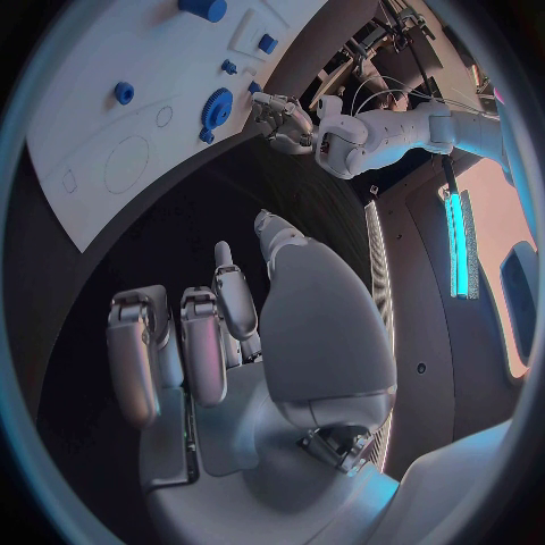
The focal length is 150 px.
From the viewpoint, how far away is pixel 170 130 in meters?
0.144

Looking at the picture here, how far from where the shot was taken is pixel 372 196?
7.367 ft

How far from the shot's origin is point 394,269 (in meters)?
1.487

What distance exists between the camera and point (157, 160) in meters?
0.160

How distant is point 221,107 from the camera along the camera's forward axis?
0.571 feet

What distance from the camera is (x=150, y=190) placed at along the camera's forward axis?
210 mm

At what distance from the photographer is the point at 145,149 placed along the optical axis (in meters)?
0.128

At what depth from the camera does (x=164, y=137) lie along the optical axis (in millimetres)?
144

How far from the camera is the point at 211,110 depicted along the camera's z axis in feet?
0.560
